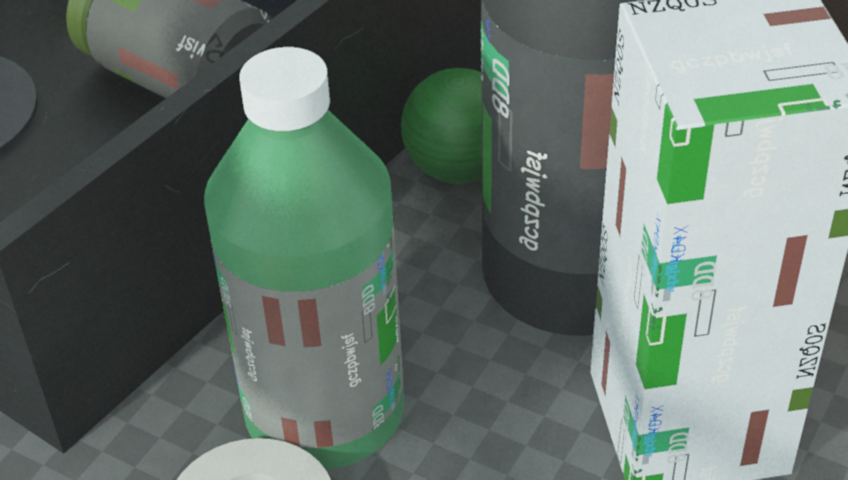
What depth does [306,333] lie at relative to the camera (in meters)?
0.539

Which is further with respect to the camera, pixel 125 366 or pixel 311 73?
pixel 125 366

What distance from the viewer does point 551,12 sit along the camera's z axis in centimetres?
52.9

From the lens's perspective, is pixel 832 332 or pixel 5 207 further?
pixel 5 207

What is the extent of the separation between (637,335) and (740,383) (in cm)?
4.5

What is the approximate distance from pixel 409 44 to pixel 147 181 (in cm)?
17.8

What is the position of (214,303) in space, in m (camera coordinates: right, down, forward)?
(-0.096, 0.029, 0.656)

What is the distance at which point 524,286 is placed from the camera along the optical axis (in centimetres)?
63.7

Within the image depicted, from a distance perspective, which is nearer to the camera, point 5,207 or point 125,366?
point 125,366

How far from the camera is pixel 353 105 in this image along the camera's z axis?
0.684 metres

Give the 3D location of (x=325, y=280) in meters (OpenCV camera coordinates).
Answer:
(-0.036, 0.015, 0.522)

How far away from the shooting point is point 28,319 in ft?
1.818

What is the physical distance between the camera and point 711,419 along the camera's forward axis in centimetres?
55.4

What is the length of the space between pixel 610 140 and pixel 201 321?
0.723ft

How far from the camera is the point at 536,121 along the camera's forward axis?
1.864 ft

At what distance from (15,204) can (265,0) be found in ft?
0.666

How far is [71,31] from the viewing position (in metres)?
0.765

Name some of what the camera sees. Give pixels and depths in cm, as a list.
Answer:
- ball (446, 125): 68.3 cm
